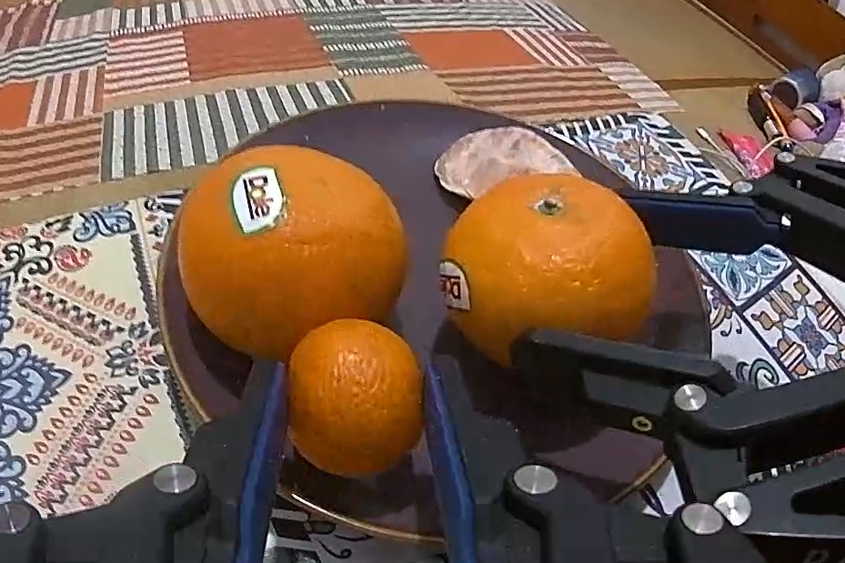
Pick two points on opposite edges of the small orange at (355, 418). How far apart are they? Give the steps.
Actual span ≈ 3.6 cm
Opposite edges: (355, 319), (355, 477)
Span in the image = 477 − 319 = 158 px
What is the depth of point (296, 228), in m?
0.136
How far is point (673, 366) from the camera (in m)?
0.103
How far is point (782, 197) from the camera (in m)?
0.133
